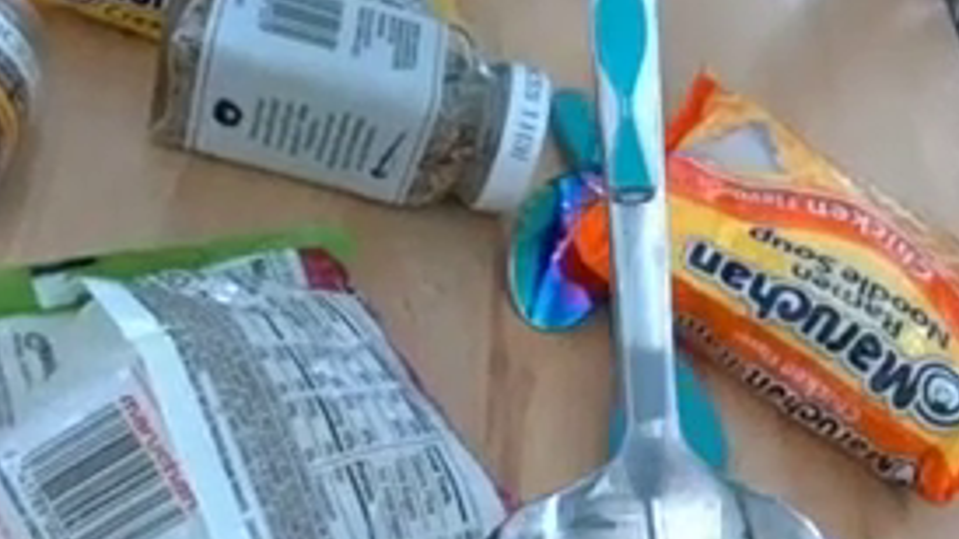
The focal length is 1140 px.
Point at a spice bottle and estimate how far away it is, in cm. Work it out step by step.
Location: (327, 85)
Endpoints: (170, 42), (545, 143)
Size in pixels = sqrt((545 - 170)**2 + (143 - 42)**2) = 388 px
Physical size ~ 10.4 cm
Depth = focal length * physical size / size in pixels = 1140 * 10.4 / 388 = 30.6 cm
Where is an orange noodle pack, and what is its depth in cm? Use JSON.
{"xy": [841, 302], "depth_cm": 33.5}
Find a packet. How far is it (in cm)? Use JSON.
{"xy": [78, 379], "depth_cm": 22.9}
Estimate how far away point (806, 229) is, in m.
0.351
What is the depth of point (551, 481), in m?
0.306
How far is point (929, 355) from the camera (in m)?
0.337
